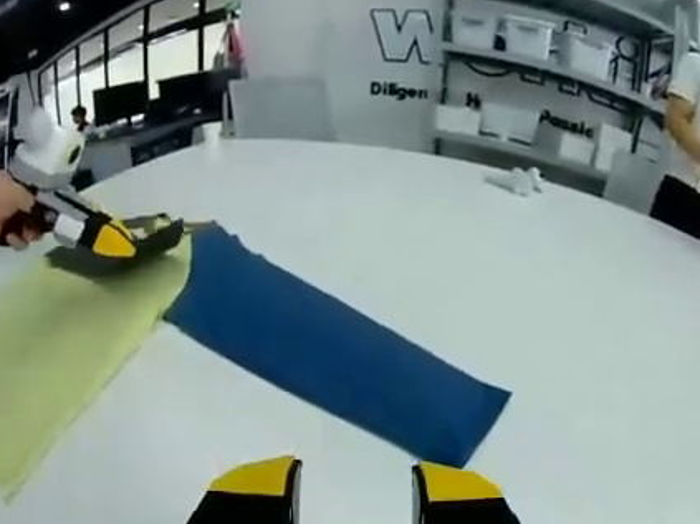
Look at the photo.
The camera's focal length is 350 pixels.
more distant of the spot at pixel (517, 304) / the spot at pixel (209, 19):
The spot at pixel (209, 19)
Euclidean distance the spot at pixel (240, 19) to the spot at pixel (209, 19):
1.17 m
the spot at pixel (558, 351) camera range:
0.29 m
range to the spot at pixel (629, 162):
1.44 m
